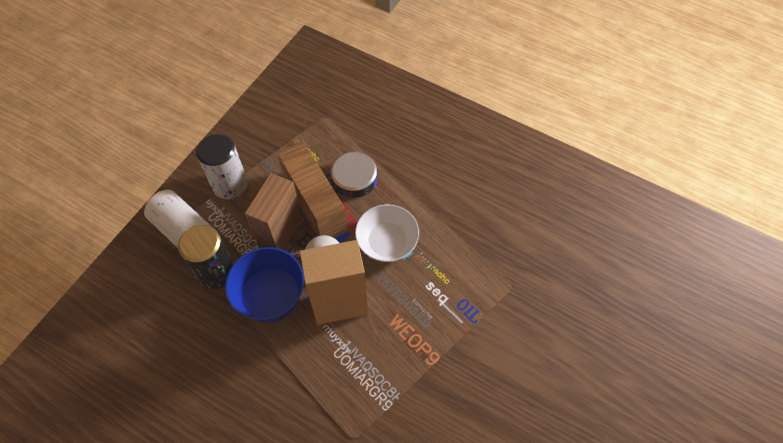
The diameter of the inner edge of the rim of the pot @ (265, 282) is 12 cm.
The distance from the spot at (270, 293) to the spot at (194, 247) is 16 cm.
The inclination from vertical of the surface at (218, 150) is 90°.
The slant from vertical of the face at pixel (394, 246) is 90°.
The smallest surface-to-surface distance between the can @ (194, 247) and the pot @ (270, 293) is 1 cm.
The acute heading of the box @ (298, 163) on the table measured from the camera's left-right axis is 60°.
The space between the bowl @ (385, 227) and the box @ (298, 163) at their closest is 2 cm.
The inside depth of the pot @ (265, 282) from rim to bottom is 5 cm.
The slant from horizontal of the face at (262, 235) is 90°.
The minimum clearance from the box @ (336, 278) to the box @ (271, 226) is 10 cm.
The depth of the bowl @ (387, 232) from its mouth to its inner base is 3 cm.
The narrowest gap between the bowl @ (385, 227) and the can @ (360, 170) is 5 cm.
